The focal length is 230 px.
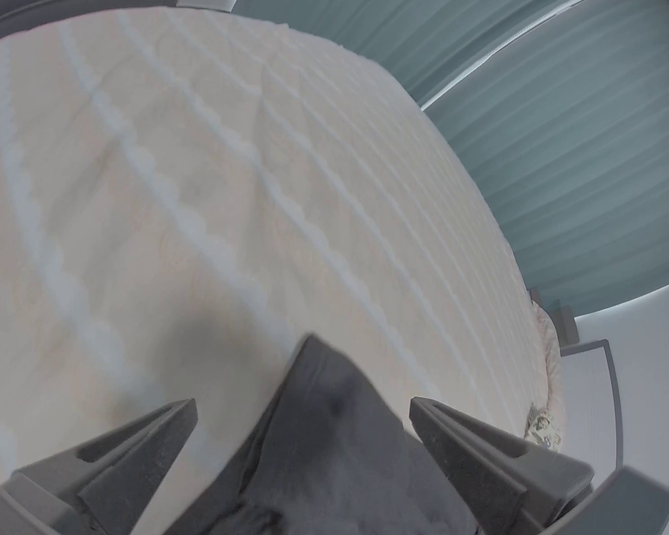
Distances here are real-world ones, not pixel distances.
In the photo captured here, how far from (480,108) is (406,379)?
1485 mm

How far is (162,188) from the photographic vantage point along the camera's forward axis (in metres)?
0.118

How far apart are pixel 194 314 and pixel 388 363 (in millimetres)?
157

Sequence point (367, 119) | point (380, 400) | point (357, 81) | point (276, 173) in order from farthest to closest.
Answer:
1. point (357, 81)
2. point (367, 119)
3. point (276, 173)
4. point (380, 400)

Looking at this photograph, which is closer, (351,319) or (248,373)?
(248,373)

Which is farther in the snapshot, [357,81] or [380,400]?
[357,81]

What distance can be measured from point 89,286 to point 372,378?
0.195 meters

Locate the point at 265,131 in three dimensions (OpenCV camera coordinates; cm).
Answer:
(-6.1, -13.0, 20.0)

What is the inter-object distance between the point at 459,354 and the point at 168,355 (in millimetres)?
331

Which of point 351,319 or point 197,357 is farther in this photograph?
point 351,319

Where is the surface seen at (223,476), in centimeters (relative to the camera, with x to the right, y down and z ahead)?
(-5.3, 10.5, 8.1)

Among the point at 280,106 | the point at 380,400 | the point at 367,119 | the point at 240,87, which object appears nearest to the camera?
the point at 380,400

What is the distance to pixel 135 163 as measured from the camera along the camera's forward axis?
0.361 feet

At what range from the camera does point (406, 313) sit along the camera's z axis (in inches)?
9.20

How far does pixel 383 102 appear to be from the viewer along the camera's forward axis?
545 mm

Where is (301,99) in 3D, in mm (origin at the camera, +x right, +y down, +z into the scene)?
(-37, -224, 274)

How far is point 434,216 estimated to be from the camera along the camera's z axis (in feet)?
1.310

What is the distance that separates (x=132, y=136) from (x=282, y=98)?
0.623ft

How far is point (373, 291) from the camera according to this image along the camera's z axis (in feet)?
0.690

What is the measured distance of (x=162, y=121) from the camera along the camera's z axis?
133mm

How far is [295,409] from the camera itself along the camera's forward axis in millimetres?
120

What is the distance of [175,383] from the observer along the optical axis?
0.288 feet

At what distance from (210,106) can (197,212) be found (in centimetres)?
12.2
